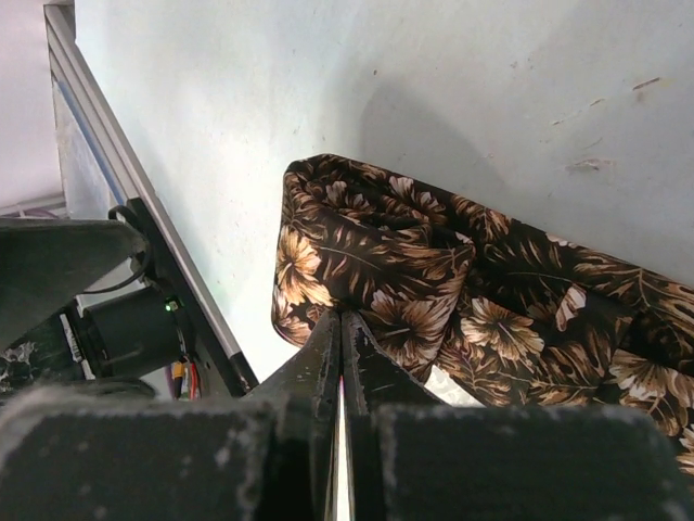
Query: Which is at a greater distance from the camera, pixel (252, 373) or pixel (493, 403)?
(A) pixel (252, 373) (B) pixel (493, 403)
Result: (A) pixel (252, 373)
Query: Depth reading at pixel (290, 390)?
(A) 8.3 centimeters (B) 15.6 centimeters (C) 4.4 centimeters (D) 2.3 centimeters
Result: (A) 8.3 centimeters
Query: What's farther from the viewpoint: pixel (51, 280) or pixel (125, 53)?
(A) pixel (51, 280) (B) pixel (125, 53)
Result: (B) pixel (125, 53)
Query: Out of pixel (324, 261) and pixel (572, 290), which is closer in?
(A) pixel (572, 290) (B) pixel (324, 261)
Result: (A) pixel (572, 290)
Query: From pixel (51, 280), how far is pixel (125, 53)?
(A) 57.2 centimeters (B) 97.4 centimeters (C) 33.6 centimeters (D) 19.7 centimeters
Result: (D) 19.7 centimeters
